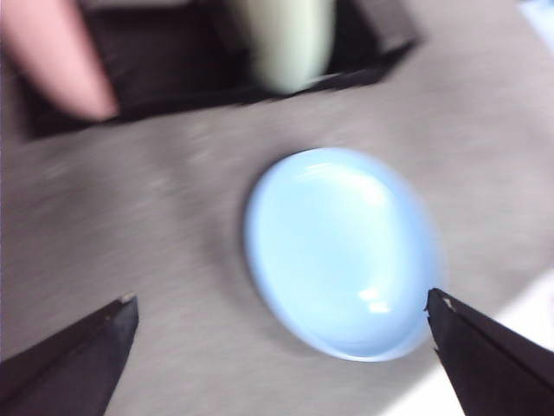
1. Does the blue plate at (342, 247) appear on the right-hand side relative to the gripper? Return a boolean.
true
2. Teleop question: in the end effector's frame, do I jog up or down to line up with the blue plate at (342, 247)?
Move the gripper down.
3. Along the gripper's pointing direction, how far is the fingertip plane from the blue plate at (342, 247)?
The blue plate at (342, 247) is 9.7 inches ahead.
